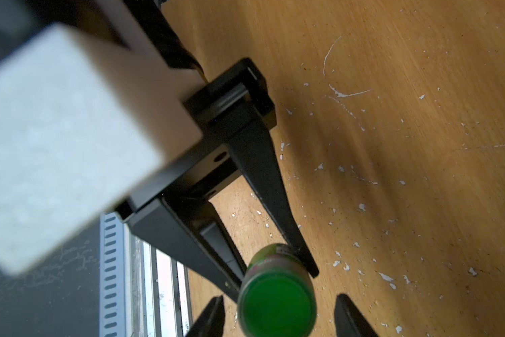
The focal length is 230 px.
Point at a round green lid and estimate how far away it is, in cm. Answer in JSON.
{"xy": [277, 306], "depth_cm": 8.7}
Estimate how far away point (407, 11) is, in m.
0.319
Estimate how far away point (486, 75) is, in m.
0.271
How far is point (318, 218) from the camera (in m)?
0.274
